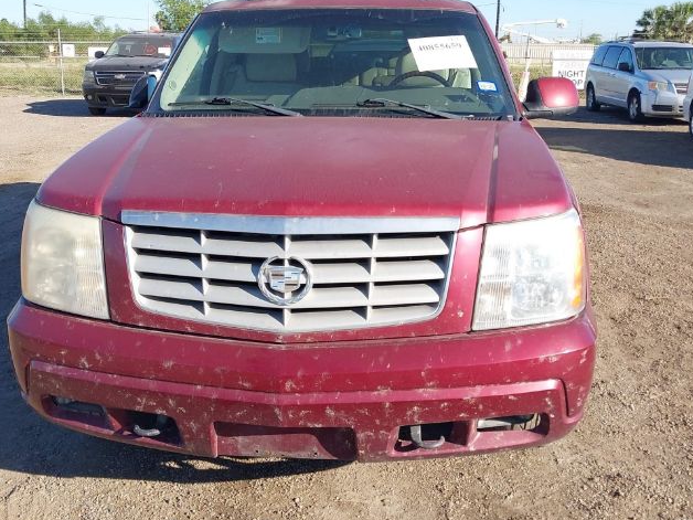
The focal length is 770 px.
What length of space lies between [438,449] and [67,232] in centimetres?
144

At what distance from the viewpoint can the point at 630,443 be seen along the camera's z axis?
11.2 feet

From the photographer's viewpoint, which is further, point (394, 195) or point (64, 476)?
point (64, 476)

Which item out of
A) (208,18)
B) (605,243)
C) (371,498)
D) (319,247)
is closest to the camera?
(319,247)

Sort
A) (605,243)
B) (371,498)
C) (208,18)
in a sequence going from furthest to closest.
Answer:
(605,243)
(208,18)
(371,498)

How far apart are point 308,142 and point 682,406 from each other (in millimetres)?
2218

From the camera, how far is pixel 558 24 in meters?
31.9

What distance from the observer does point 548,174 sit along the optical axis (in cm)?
277

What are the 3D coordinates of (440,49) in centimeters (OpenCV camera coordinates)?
(48, -107, 390)

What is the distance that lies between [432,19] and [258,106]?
3.77 ft

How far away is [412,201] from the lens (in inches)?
97.3

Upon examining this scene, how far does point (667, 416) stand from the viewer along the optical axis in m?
3.64

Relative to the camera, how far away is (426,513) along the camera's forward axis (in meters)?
2.91

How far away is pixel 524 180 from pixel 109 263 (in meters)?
1.44

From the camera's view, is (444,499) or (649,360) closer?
(444,499)

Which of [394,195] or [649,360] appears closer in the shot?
[394,195]

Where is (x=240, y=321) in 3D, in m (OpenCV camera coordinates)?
(-0.35, 0.20, 2.50)

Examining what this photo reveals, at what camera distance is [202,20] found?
13.9 feet

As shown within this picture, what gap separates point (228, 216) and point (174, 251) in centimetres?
22

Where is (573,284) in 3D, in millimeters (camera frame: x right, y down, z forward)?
(747, 79, 2573)

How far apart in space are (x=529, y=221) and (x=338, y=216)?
0.63 meters

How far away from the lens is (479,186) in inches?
103

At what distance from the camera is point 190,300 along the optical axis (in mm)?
2527
